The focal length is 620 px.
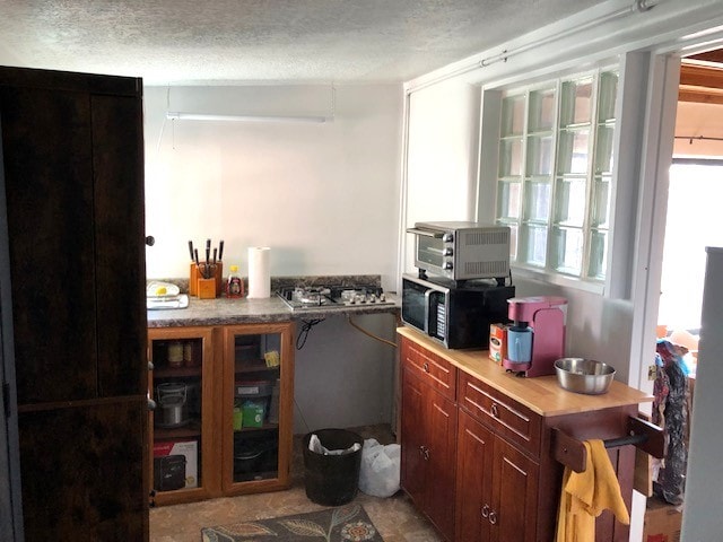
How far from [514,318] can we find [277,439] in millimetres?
1576

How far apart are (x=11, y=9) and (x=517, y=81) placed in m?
2.07

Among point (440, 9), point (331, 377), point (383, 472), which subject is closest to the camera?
point (440, 9)

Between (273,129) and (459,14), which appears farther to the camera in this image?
(273,129)

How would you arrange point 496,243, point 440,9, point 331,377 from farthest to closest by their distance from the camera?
point 331,377 → point 496,243 → point 440,9

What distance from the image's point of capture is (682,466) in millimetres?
3000

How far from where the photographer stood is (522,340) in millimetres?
2391

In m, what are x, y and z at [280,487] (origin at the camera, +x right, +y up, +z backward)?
(-0.44, -1.17, -3.38)

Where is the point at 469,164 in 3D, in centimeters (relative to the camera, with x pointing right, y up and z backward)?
(56, 55, -324)

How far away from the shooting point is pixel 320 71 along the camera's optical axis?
3.39 meters

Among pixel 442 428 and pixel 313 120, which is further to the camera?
pixel 313 120

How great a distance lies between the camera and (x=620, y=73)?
2.26 metres

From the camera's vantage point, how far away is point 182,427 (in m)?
3.23

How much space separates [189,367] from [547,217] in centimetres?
192

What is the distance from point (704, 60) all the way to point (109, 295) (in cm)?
273

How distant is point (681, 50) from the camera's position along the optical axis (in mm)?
2123

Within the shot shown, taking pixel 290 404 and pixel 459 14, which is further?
pixel 290 404

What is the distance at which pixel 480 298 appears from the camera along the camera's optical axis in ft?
8.84

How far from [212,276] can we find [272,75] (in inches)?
47.3

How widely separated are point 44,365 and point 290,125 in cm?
244

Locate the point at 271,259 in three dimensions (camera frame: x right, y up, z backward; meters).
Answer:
(-0.57, 0.08, -3.94)

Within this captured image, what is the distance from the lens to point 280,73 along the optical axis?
3.43 meters

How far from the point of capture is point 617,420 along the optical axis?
7.13 ft
